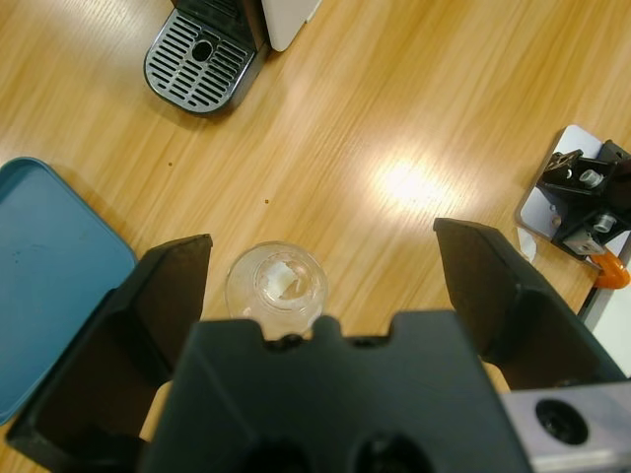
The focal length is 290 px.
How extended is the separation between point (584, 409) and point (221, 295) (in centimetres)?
27.8

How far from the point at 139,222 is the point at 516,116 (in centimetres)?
38.3

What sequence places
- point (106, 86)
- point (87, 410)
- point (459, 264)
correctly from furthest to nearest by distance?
point (106, 86)
point (459, 264)
point (87, 410)

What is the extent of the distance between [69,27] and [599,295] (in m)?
0.60

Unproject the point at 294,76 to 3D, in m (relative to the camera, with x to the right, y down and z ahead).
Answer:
(-0.027, -0.173, 0.283)

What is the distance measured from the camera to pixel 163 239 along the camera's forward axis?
0.926 feet

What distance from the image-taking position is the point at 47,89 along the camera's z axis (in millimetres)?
276

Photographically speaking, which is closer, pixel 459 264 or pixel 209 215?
pixel 459 264

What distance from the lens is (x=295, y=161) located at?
0.28m

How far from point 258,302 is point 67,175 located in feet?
0.72

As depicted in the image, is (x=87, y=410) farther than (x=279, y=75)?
No

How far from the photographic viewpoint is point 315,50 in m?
0.28

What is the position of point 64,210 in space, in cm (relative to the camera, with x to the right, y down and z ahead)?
(-24.6, -4.3, 27.6)

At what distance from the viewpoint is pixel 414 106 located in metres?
0.29

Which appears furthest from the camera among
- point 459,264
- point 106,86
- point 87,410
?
point 106,86

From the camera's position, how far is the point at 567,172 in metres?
0.26

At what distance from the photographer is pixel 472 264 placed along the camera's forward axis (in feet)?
0.31

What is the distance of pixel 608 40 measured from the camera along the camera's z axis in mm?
290

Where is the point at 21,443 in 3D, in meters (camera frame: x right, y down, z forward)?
(-0.053, 0.033, 0.049)

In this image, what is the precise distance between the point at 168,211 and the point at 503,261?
286 millimetres

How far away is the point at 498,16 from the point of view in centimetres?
28.6

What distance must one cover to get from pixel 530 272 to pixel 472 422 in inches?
2.05

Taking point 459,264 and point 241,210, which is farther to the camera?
point 241,210
